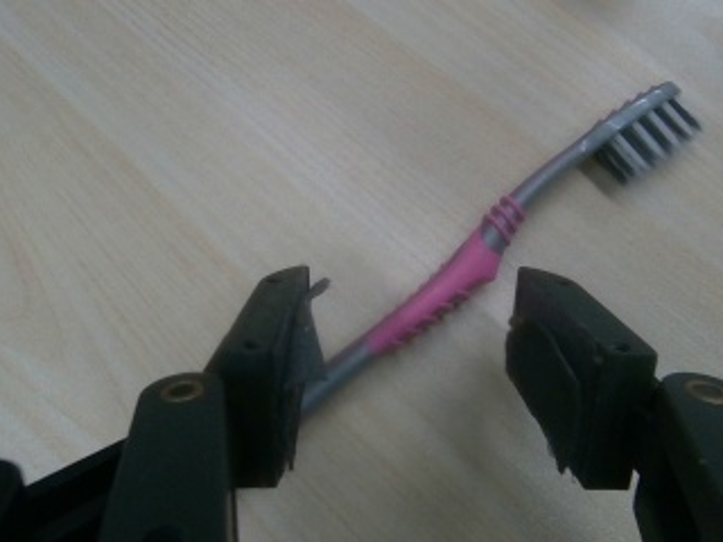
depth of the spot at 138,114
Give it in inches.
5.8 in
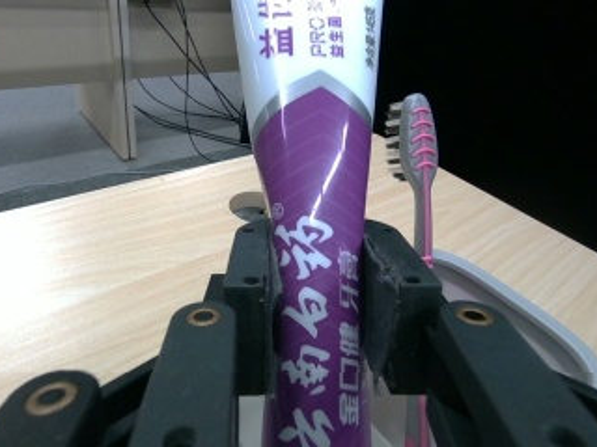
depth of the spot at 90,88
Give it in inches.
64.7 in
